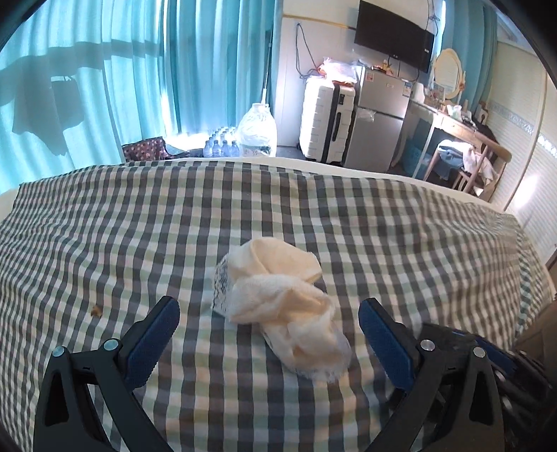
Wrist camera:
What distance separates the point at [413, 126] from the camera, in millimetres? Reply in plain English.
From the lens, the point at [413, 126] is about 1490 millimetres away.
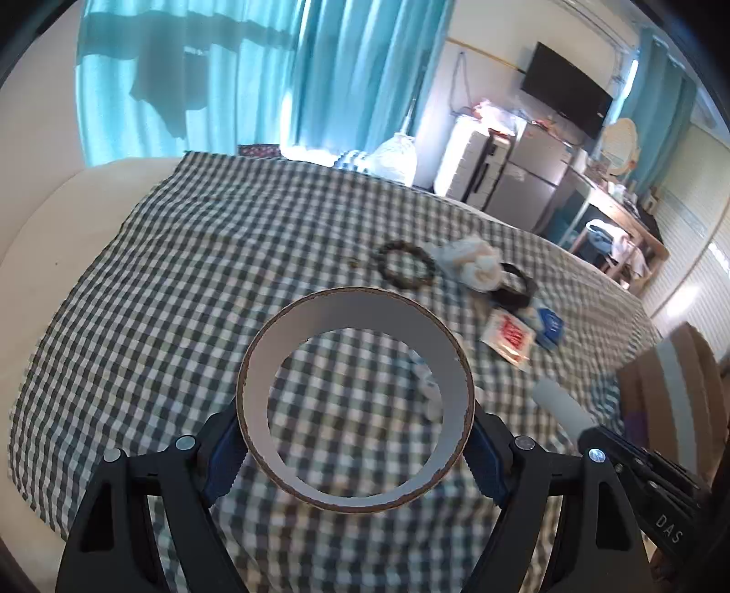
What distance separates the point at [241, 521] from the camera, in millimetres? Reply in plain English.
From the lens, the point at [241, 521] is about 145 millimetres away.
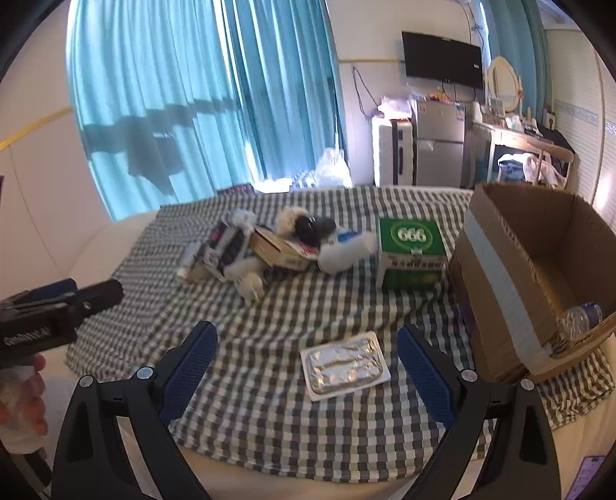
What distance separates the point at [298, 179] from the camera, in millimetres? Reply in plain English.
From the lens, the point at [298, 179] is about 1870 millimetres away.
